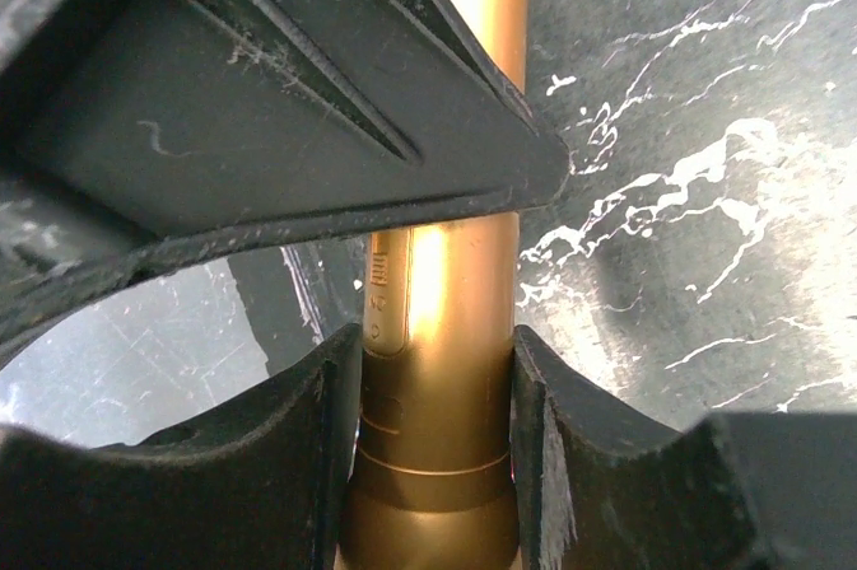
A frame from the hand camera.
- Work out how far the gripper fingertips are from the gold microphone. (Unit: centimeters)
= 5.0
